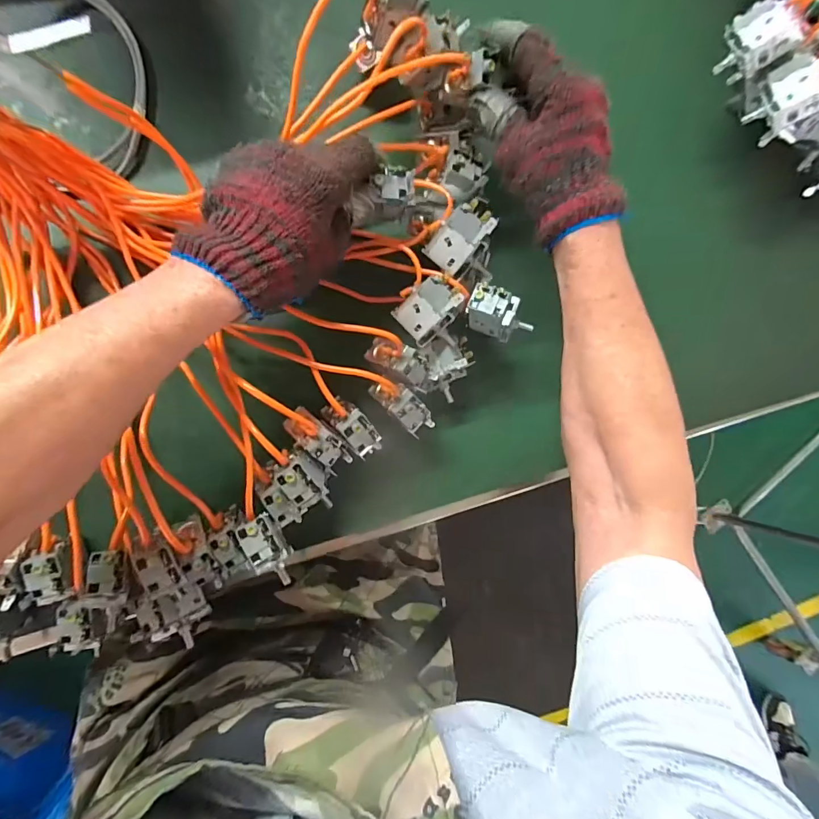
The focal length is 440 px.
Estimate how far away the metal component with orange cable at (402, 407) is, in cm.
35.7
